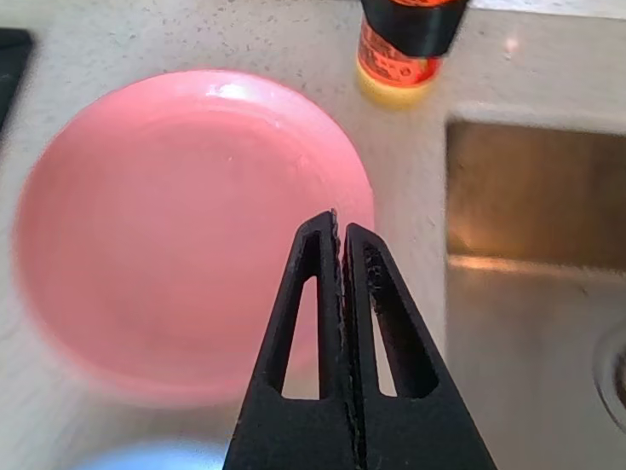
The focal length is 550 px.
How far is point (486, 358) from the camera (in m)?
0.501
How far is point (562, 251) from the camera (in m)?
0.500
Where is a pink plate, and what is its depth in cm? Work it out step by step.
Position in the image: (182, 176)
Opposite edges: (76, 361), (285, 88)
Apparent size = √((285 - 76)² + (361 - 88)²) = 344 px
True size ≈ 20.0 cm
Distance from the camera = focal length · true size / apparent size = 550 · 20.0 / 344 = 32.0 cm
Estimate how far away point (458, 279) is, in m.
0.525
